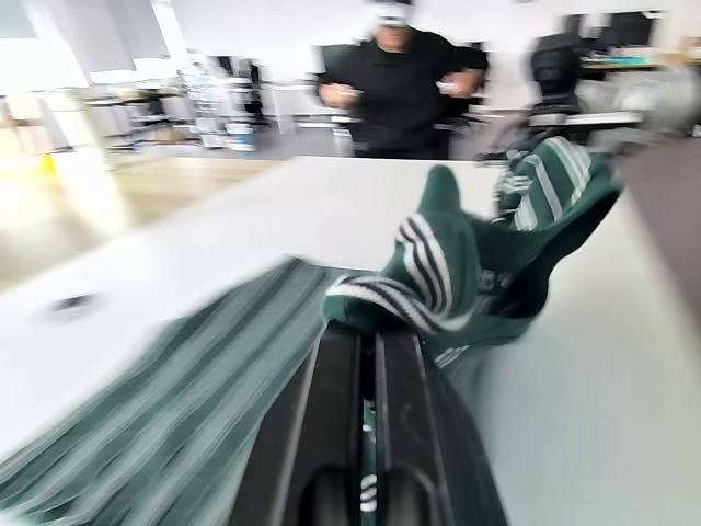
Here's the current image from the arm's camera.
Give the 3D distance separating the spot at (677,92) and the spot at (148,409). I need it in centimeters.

53.6

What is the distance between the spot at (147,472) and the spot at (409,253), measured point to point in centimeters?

20.4

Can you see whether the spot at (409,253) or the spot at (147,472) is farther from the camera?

spot at (147,472)

